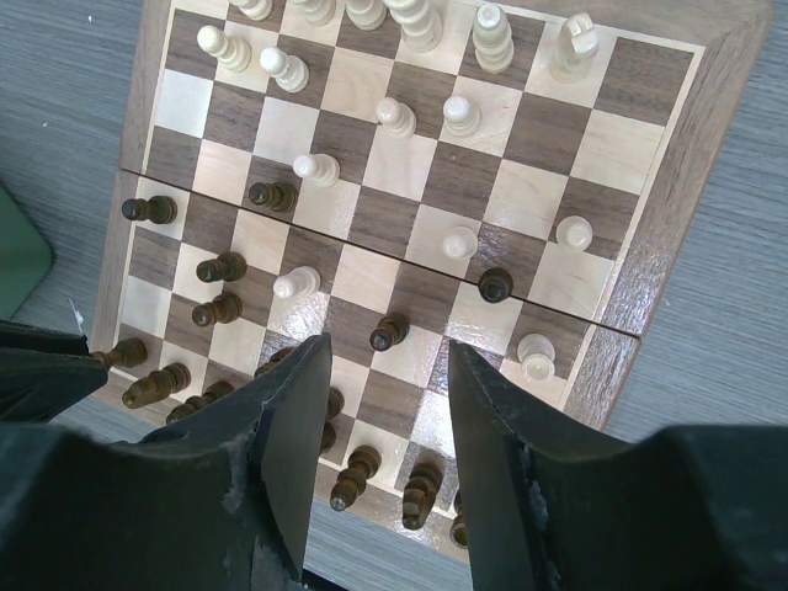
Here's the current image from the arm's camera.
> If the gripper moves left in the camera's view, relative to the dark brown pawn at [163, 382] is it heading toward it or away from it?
toward it
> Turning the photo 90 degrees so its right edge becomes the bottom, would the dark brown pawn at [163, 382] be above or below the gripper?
above
